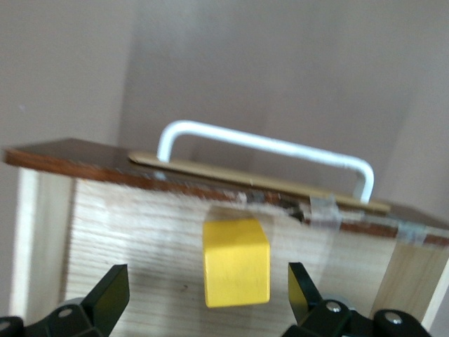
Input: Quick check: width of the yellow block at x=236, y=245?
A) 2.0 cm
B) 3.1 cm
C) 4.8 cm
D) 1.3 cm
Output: C
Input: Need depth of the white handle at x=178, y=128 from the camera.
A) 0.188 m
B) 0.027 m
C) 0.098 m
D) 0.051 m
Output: A
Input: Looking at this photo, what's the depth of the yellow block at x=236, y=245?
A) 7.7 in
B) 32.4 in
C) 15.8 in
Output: A
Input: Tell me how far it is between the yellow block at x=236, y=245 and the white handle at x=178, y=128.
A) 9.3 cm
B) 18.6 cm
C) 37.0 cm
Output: A
